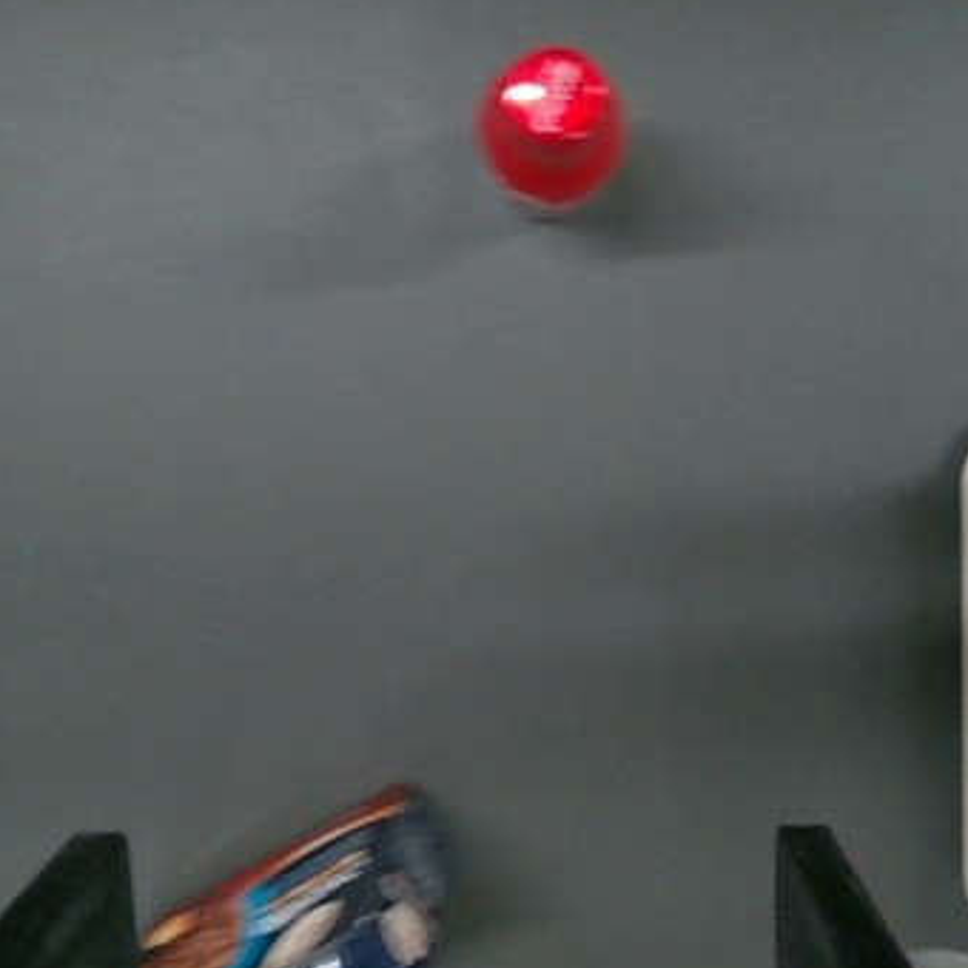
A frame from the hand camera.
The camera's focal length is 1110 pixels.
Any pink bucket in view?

no

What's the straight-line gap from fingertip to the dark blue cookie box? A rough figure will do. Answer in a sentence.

Measured at the fingertips, my distance to the dark blue cookie box is 359 millimetres.

